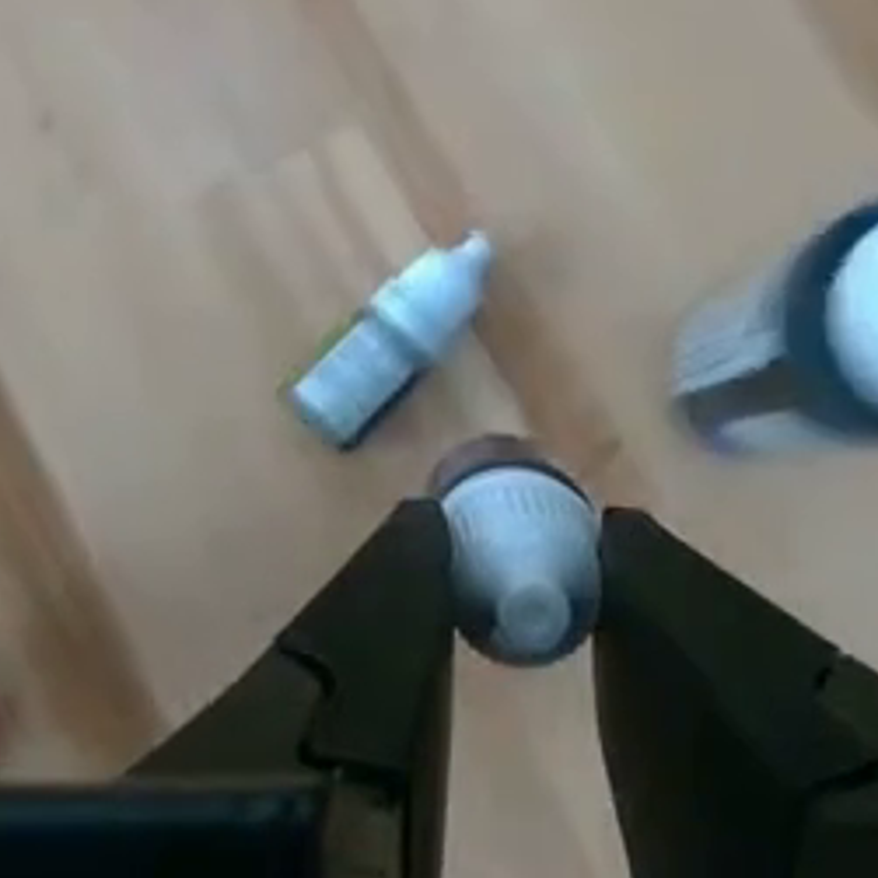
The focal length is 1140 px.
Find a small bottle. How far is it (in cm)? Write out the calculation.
Pixel: (390, 344)
Opposite edges: (312, 428), (489, 239)
Span in the image = sqrt((489 - 312)^2 + (428 - 239)^2) = 259 px
True span ≈ 5.1 cm
Distance from the camera = focal length * true span / span in the image = 1140 * 5.1 / 259 = 22.4 cm
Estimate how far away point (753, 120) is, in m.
0.24
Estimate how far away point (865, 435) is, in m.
0.16
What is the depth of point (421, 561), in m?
0.09
